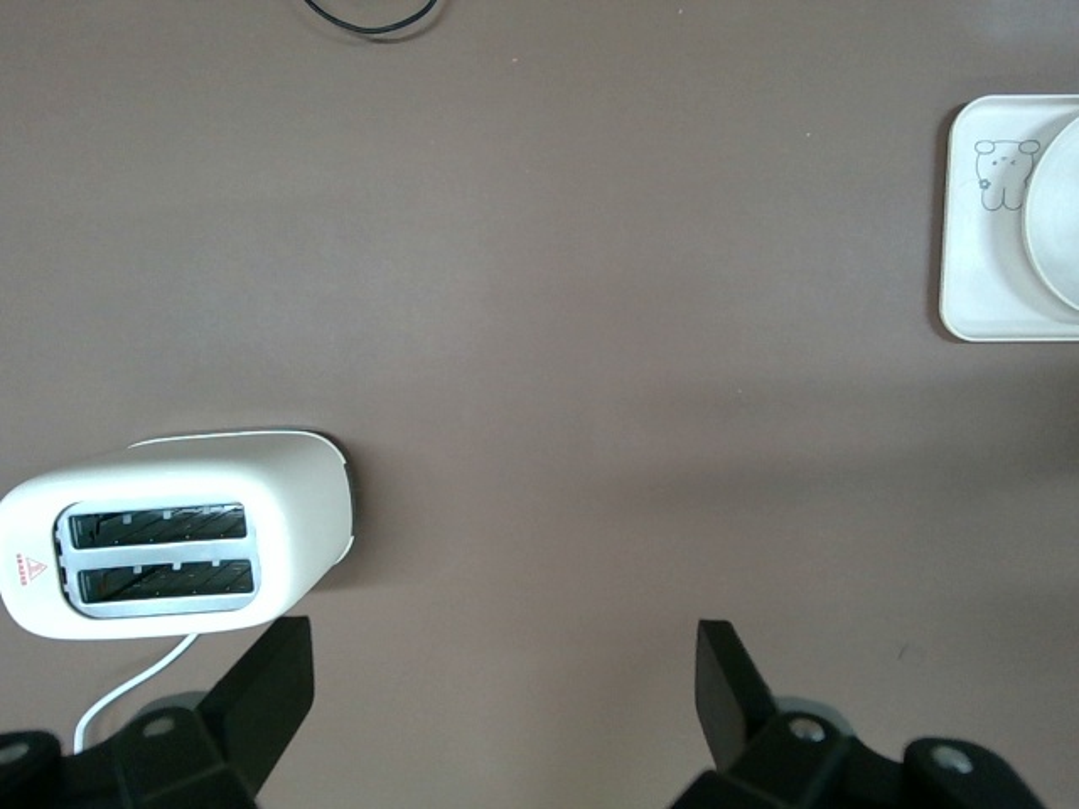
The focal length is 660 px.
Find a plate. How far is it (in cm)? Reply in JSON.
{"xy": [1054, 219], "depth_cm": 60.3}
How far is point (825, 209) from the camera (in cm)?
60.0
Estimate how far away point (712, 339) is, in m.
0.61
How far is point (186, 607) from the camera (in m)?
0.47
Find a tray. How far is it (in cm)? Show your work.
Position in the image: (978, 253)
Endpoints: (1009, 96), (1009, 341)
Apparent size = 341 - 96 = 245 px
Physical size ~ 22.2 cm
Depth = focal length * physical size / apparent size = 660 * 22.2 / 245 = 59.8 cm
